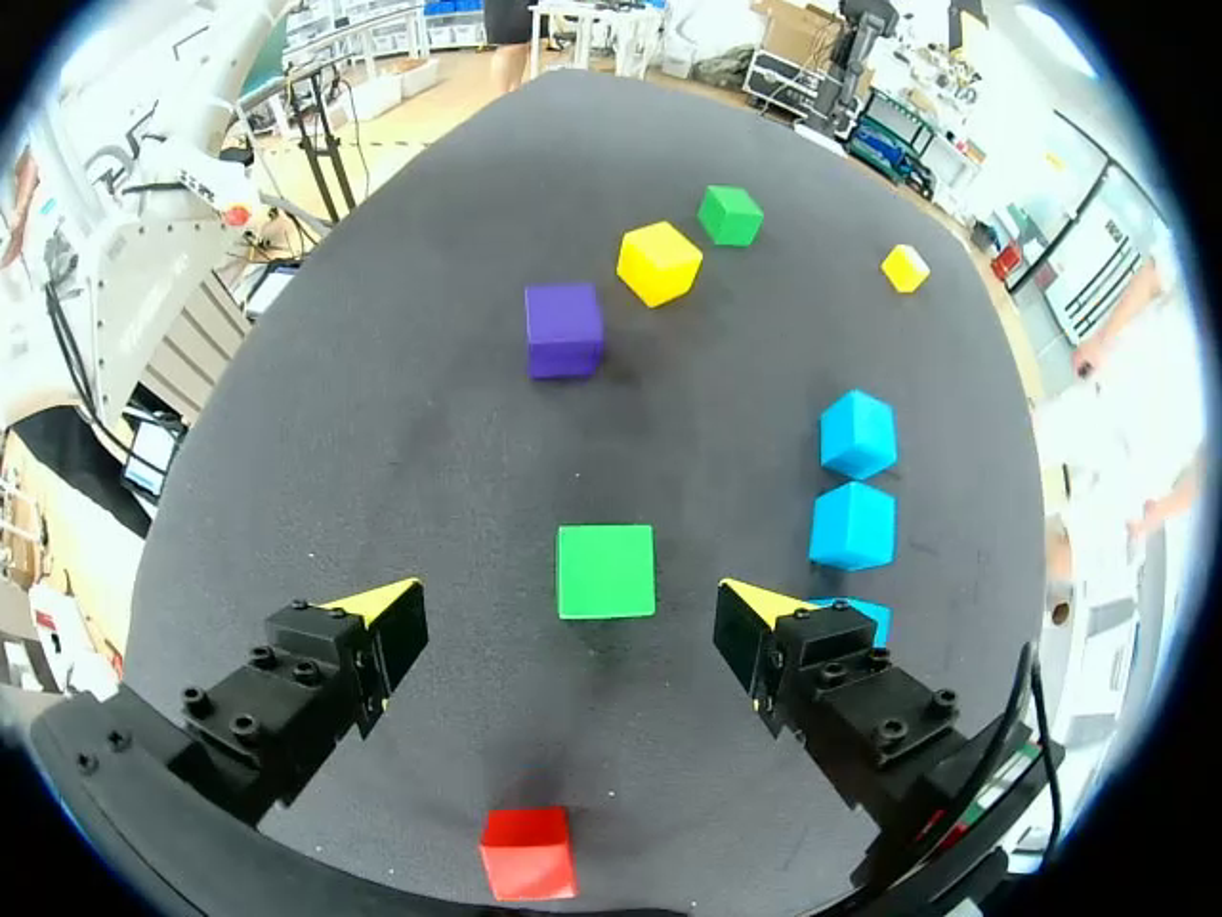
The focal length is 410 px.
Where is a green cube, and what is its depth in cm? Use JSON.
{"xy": [604, 562], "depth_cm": 12.0}
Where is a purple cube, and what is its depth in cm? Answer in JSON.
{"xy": [562, 310], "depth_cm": 15.6}
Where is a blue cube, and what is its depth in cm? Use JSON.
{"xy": [860, 447], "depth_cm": 15.2}
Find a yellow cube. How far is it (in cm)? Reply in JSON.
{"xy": [659, 262], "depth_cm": 17.7}
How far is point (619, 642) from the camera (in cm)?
13.8
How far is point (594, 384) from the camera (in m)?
0.179
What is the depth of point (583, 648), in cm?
13.6
